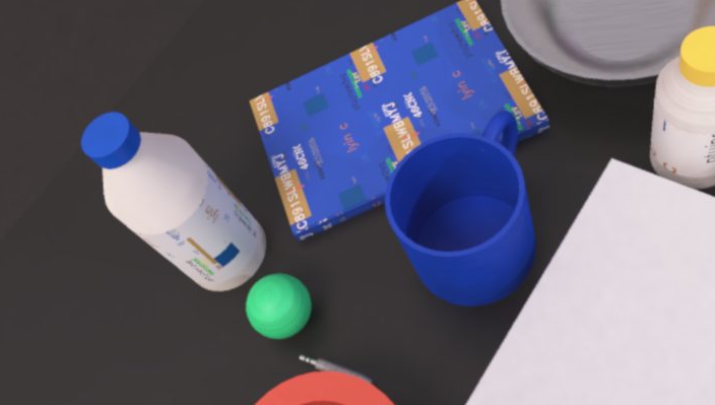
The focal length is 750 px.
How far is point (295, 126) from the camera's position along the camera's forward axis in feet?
1.897

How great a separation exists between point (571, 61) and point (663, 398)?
0.246m

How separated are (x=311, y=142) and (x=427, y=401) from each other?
8.33 inches

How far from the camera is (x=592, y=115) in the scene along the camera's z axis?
0.523 meters

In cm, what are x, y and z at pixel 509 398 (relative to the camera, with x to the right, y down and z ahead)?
(8.5, 11.0, 42.3)

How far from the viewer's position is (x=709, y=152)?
17.31 inches

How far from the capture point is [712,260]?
42.7 cm

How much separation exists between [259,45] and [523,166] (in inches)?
10.20

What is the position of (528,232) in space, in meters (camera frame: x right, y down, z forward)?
(0.102, 0.018, 0.451)

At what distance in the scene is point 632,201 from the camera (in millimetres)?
457

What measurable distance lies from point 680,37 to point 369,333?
0.972ft

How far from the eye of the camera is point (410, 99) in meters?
0.559

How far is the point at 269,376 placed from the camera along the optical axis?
499mm

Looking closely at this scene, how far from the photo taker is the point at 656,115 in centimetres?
44.5

